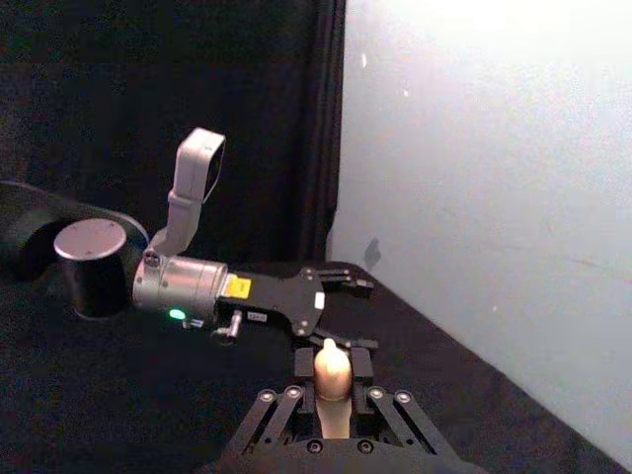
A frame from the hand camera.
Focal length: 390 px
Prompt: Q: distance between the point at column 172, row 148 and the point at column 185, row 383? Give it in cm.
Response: 61.3 cm

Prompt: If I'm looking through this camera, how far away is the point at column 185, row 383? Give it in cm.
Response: 43.5 cm

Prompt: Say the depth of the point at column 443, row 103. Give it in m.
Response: 0.618 m

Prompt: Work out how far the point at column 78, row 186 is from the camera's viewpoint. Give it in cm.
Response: 84.3 cm

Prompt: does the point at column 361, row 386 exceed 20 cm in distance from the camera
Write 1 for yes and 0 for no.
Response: 0

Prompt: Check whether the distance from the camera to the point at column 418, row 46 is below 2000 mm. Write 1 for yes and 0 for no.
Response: 1

